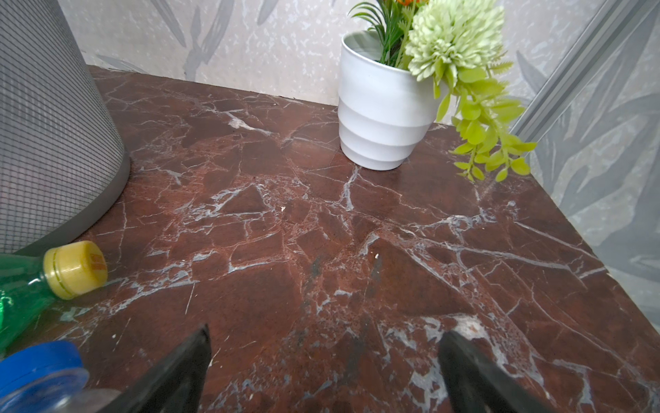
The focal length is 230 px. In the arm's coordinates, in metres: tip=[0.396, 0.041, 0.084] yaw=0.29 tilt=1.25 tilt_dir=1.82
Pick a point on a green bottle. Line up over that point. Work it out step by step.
Green bottle: at (63, 274)
Where the gripper would land: (305, 382)
Offset right in the image ~ -0.141 m
Offset up in the image ~ 0.039 m
Image right, in the arm's axes = (cos(yaw), sin(yaw)) = (cos(0.29), sin(0.29)) = (0.958, 0.286)
Image up, in the arm's axes = (-sin(yaw), cos(yaw)) = (-0.286, 0.958)
Move = offset right * image right + offset up * image up = -0.141 * (0.958, 0.286) + 0.039 * (-0.286, 0.958) = (-0.146, -0.003) m
Goal = tip + move = (0.396, 0.041) + (-0.146, -0.003) = (0.250, 0.038) m
Distance to move = sqrt((-0.146)**2 + (-0.003)**2) = 0.146 m
Already lined up (within 0.02 m)? 0.146 >= 0.02, so no
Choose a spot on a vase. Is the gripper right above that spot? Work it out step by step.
Vase: at (388, 105)
Where the gripper would land: (305, 382)
Offset right in the image ~ 0.066 m
Offset up in the image ~ 0.191 m
Image right, in the arm's axes = (cos(yaw), sin(yaw)) = (cos(0.29), sin(0.29)) = (0.958, 0.286)
Image up, in the arm's axes = (-sin(yaw), cos(yaw)) = (-0.286, 0.958)
Move = offset right * image right + offset up * image up = 0.066 * (0.958, 0.286) + 0.191 * (-0.286, 0.958) = (0.009, 0.202) m
Goal = tip + move = (0.396, 0.041) + (0.009, 0.202) = (0.405, 0.243) m
Distance to move = sqrt(0.009**2 + 0.202**2) = 0.202 m
Lined up (within 0.02 m)? 0.202 >= 0.02, so no
